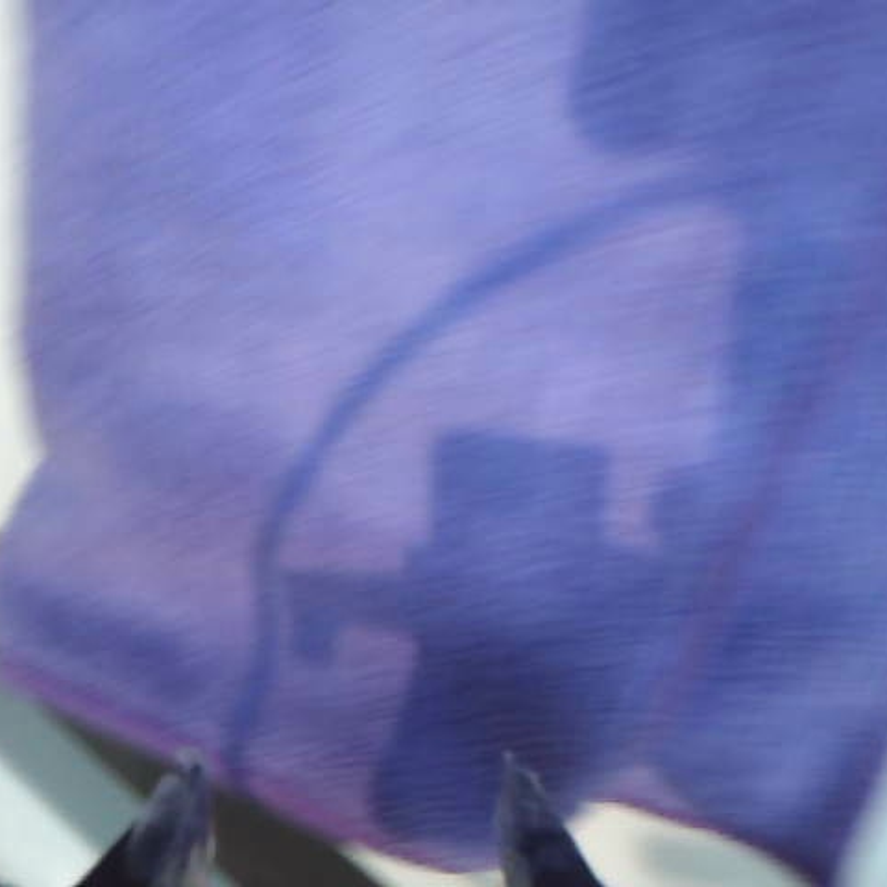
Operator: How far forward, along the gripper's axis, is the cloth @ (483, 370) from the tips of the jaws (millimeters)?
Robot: 57 millimeters.
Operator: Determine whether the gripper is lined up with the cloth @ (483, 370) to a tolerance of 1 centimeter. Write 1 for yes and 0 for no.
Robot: 0
